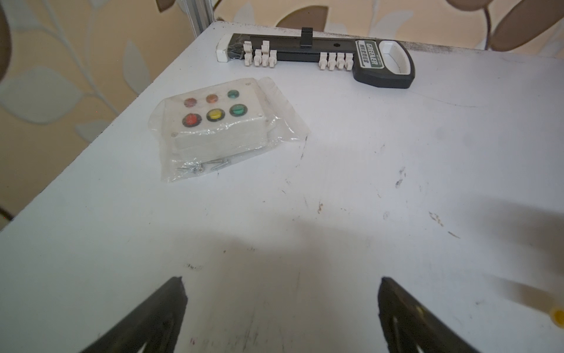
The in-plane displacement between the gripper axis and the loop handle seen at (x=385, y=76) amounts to 133mm to the right and 81mm up.
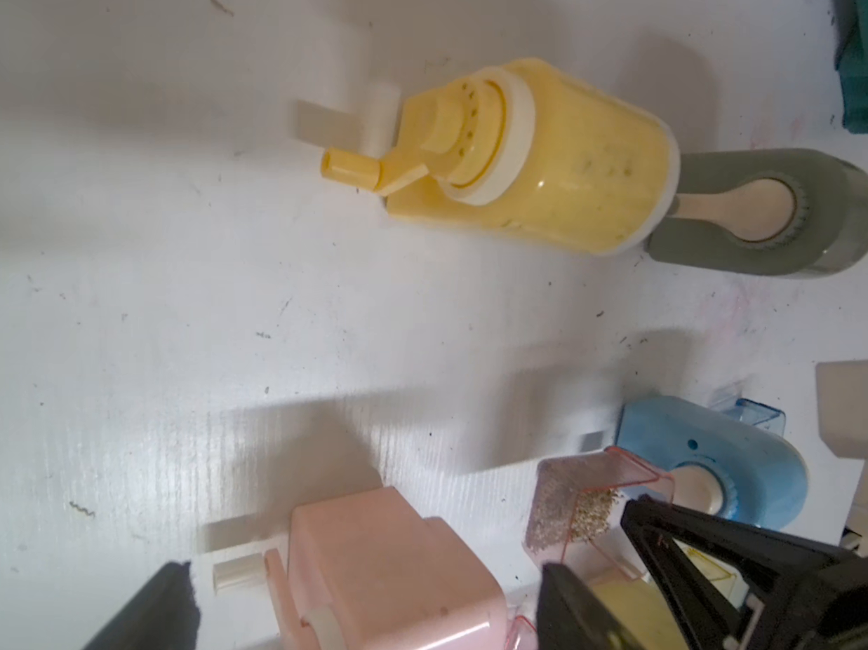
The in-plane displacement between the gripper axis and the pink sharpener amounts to 9mm to the right and 63mm down.
